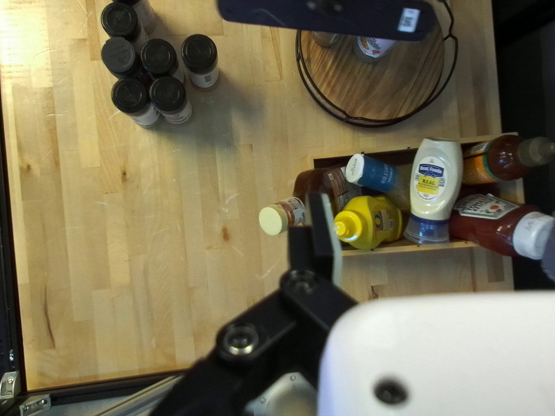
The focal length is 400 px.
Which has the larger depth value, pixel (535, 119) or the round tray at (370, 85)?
Pixel (535, 119).
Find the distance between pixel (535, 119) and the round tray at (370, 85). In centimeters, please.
Approximately 41.3 cm.
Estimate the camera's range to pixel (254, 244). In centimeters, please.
Approximately 62.4 cm.
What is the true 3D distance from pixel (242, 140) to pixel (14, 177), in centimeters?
Approximately 33.5 cm.
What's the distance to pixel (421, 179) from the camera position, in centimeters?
Approximately 52.3 cm.
